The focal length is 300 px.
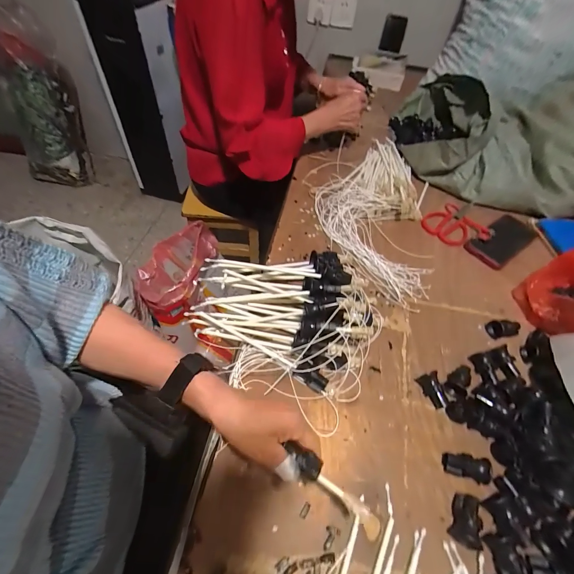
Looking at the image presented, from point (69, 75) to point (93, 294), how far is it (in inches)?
62.72

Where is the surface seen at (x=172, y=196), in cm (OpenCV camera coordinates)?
(-57.5, -45.7, 151.8)

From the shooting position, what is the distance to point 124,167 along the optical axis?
1646 millimetres

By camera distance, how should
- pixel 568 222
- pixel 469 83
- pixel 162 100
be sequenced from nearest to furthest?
pixel 568 222 < pixel 469 83 < pixel 162 100

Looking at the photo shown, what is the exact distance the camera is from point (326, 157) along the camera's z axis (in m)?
0.77

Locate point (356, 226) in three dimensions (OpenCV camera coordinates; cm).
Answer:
(13.7, -11.9, 59.4)

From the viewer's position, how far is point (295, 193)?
2.182 feet

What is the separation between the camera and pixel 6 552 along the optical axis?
0.18 meters

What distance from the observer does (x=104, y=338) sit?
0.30 metres

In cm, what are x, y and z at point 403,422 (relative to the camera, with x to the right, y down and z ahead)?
(15.4, 17.8, 39.7)

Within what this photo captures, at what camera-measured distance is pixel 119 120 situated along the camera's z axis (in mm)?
1254

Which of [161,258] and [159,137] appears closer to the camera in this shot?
[161,258]

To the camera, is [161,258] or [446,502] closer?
[446,502]

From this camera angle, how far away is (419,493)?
351 mm

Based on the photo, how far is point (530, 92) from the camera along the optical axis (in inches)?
32.87

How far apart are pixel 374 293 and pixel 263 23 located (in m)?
0.52

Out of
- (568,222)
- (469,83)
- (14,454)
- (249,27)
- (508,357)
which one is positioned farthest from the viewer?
(469,83)

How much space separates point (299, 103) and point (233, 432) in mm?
926

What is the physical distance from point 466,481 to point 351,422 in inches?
5.77

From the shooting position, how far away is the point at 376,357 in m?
0.45

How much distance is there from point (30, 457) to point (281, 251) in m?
0.43

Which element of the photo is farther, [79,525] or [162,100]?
[162,100]

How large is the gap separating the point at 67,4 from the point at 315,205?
1288 millimetres
